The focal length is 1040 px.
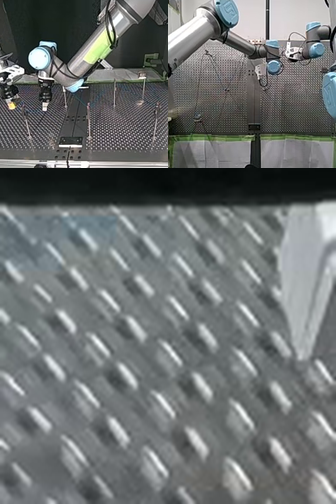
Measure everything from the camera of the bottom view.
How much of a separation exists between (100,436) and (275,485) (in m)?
0.044

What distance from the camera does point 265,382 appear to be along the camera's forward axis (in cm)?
28.5

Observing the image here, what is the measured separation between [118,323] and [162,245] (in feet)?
0.135

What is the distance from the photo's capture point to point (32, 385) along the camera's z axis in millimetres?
280

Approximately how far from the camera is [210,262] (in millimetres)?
324

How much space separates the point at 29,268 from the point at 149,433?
77mm

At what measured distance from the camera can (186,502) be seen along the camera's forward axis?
0.253 meters

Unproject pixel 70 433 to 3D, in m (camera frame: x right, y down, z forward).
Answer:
(-0.025, 0.025, 0.268)

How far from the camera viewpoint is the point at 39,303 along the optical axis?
1.005 feet

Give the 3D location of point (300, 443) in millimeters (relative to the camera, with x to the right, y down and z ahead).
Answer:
(32, 27, 269)

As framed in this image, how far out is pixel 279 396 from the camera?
11.14 inches

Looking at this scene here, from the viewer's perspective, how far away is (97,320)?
30.1 cm

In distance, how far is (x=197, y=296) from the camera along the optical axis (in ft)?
1.020

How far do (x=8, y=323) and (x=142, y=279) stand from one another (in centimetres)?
4.4

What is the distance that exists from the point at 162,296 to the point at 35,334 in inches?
1.59

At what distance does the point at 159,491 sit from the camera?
0.255m

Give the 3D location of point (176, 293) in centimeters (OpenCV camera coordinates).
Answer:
(0.3, -1.3, 31.2)
